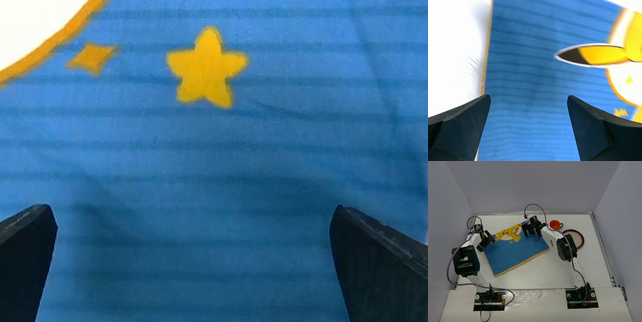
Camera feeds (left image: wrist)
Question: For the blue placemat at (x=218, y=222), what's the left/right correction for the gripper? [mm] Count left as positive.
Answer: -10

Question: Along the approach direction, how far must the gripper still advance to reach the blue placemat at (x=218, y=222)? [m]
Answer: 0.011

